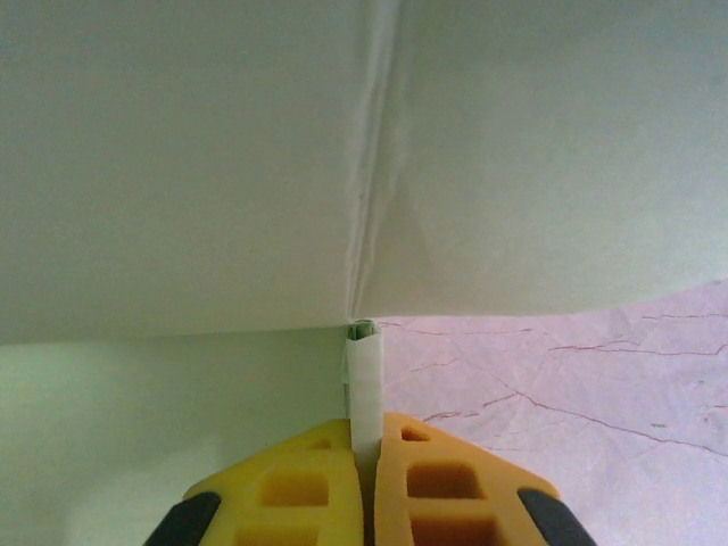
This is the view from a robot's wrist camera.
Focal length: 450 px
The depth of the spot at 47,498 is 111 mm.
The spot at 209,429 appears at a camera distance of 114 mm.
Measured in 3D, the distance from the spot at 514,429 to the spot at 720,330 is 66 mm.
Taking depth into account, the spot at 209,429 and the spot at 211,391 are 10 mm apart.
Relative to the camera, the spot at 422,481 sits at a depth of 72 mm.
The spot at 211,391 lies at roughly 114 mm from the camera.
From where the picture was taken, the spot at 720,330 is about 126 mm away.
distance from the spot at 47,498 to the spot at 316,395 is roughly 72 mm
